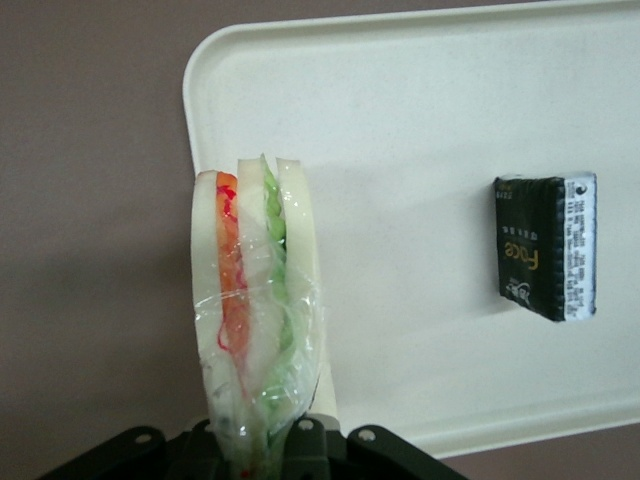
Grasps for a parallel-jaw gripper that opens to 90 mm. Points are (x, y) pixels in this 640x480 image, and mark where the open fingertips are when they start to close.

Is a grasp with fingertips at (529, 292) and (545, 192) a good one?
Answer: No

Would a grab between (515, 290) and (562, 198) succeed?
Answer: No

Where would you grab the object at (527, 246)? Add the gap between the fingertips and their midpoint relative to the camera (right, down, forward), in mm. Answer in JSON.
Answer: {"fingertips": [[528, 321], [547, 160]], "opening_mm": 89, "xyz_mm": [118, -1, 212]}

